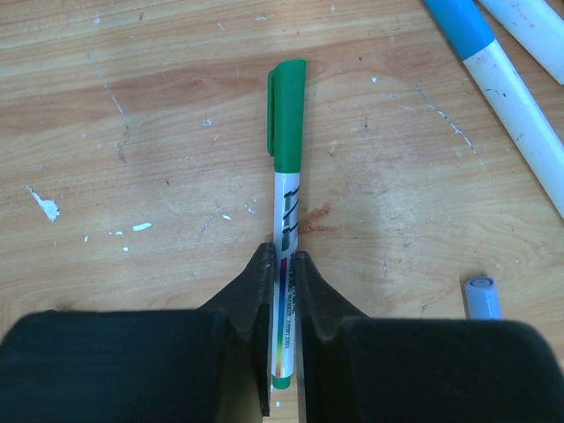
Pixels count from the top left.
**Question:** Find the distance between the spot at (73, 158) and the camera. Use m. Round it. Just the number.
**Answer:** 0.15

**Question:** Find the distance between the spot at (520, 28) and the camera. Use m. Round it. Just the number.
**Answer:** 0.12

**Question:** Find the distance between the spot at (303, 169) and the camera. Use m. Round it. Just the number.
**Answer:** 0.14

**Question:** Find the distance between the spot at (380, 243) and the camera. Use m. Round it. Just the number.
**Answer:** 0.15

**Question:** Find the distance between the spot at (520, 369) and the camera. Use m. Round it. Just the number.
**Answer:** 0.03

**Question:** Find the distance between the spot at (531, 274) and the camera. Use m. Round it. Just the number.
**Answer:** 0.15

